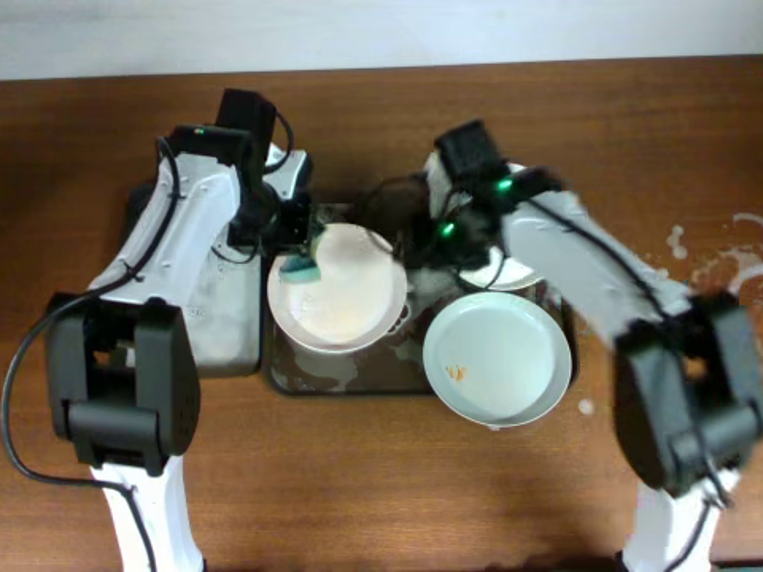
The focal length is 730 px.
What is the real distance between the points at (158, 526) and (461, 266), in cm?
41.9
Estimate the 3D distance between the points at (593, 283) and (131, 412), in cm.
35.4
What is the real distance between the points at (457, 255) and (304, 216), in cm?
17.6
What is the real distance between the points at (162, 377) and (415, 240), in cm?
37.0
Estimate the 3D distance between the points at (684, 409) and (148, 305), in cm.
37.7
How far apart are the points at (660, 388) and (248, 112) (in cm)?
47.3
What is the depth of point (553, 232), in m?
0.599
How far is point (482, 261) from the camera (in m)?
0.839
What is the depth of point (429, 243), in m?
0.812
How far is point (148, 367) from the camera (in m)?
0.507
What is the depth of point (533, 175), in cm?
66.4
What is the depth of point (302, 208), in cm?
81.8
